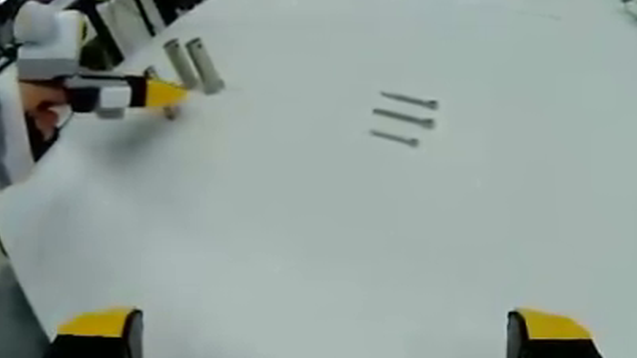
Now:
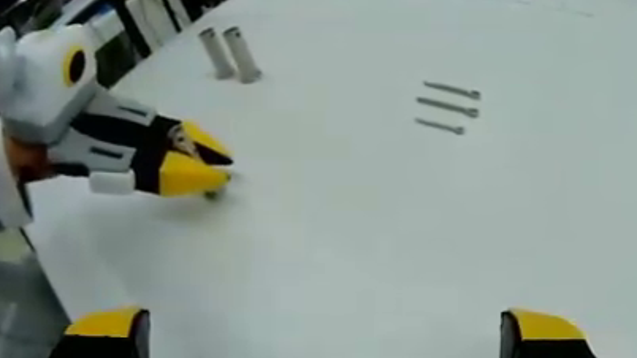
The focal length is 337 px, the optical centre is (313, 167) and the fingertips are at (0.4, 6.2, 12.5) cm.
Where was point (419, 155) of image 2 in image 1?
[376, 167]
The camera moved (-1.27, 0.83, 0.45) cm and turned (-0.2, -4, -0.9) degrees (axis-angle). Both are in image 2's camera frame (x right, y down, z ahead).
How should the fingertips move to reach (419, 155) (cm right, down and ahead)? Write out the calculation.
Match in image 1: (376, 167)
Lens distortion: too large to triangulate
Depth by eye ≈ 22.5 cm
Right of the camera ≈ 7.3 cm
Down from the camera ≈ -0.8 cm
Offset = (right, down, depth) - fingertips = (7.3, -0.8, 22.5) - (0.4, 6.2, 12.5) = (6.9, -7.0, 10.0) cm
Would closing now pinch that exact spot? no
